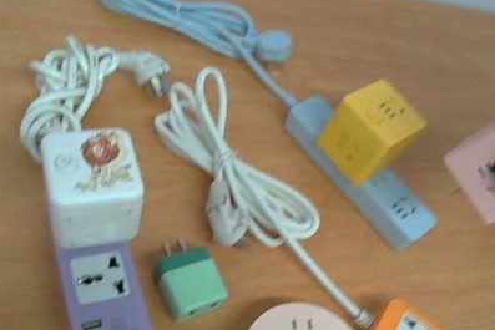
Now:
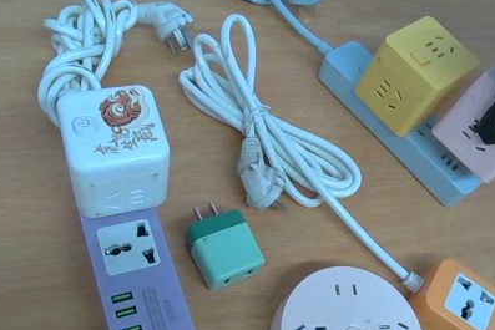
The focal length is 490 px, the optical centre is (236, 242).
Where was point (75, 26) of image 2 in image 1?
[59, 69]
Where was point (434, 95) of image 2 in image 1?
[386, 150]
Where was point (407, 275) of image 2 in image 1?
[358, 313]
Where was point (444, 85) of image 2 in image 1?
[395, 142]
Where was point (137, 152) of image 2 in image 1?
[114, 190]
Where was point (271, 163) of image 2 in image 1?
[237, 205]
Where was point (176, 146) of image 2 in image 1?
[149, 184]
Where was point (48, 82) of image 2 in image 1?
[30, 119]
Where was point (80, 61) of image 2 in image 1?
[62, 101]
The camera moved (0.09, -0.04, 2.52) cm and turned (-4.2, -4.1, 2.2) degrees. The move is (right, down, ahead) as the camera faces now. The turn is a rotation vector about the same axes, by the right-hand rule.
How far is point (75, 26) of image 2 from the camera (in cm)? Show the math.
Match in image 1: (59, 69)
Lens distortion: small
With the camera's turn undone = (59, 69) rotated by (4.2, 4.1, -2.2) degrees = (86, 39)
Parallax in y = 39 - 26 = 13 px
Pixels from centre = 39 - 242 = -203 px
Depth = (focal length * move down - pixels from centre * move ahead) / parallax = (490 * (-0.04) - (-203) * 2.52) / 13 = (-19.6 - (-511.56)) / 13 = 491.96 / 13 = 37.8 cm
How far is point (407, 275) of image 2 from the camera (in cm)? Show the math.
Match in image 1: (358, 313)
Lens distortion: small
With the camera's turn undone = (358, 313) rotated by (4.2, 4.1, -2.2) degrees = (397, 272)
Parallax in x = 397 - 407 = -10 px
Pixels from centre = 397 - 236 = 161 px
Depth = (focal length * move right - pixels from centre * move ahead) / parallax = (490 * 0.09 - 161 * 2.52) / (-10) = (44.1 - 405.72) / (-10) = -361.62 / (-10) = 36.2 cm
